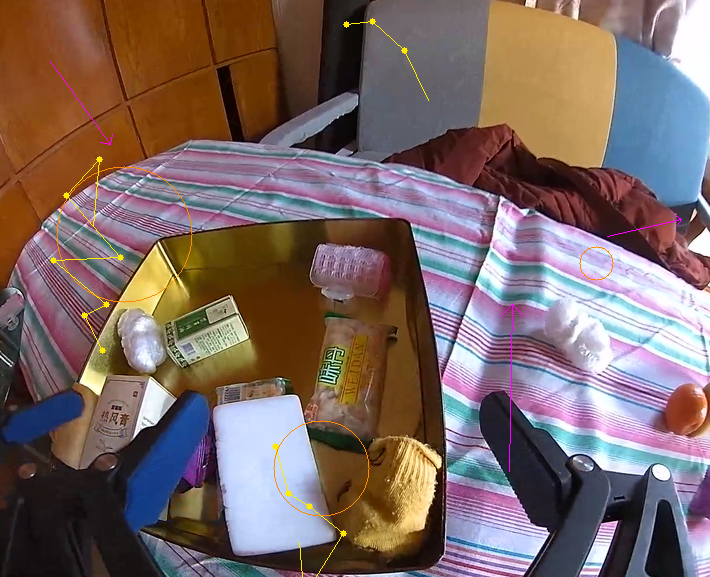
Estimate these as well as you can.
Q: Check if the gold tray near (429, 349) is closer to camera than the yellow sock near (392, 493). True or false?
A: false
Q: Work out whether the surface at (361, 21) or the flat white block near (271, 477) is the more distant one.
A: the surface at (361, 21)
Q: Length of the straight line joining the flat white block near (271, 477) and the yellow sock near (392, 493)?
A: 2.6 inches
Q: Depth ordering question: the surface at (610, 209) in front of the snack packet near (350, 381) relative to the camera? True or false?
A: false
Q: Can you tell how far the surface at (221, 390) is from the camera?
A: 8.5 inches
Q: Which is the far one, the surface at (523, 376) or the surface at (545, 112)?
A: the surface at (545, 112)
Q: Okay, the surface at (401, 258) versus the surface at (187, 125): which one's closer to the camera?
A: the surface at (401, 258)
